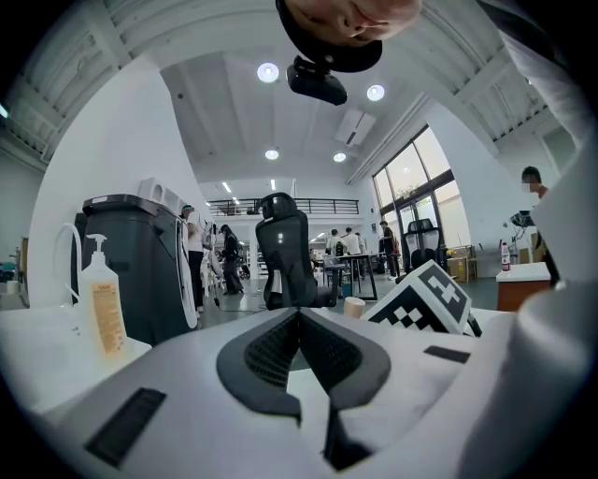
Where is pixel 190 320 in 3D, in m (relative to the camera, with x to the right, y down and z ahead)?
(-0.742, 0.558, 0.751)

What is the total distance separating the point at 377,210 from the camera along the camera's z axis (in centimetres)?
535.7

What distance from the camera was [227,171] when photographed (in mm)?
5525

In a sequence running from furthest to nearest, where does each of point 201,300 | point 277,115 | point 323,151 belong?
1. point 323,151
2. point 277,115
3. point 201,300

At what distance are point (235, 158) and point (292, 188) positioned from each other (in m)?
2.946

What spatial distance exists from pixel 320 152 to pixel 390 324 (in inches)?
264.09

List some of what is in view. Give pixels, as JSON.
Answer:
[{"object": "soap dispenser", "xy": [100, 304]}]

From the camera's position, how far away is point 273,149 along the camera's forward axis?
4976 millimetres

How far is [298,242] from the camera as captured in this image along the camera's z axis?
865 millimetres

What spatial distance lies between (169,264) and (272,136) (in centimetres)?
586.2

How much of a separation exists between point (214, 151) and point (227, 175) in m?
1.223

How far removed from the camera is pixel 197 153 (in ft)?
15.993

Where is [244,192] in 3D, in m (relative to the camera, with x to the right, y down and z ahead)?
(-2.572, -2.257, 6.326)

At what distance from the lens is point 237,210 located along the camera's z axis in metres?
5.945

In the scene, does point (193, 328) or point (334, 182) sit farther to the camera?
point (334, 182)

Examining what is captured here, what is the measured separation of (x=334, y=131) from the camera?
450.0 centimetres

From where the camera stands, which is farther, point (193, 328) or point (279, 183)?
point (279, 183)

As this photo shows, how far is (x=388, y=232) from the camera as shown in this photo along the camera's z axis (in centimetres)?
412.3
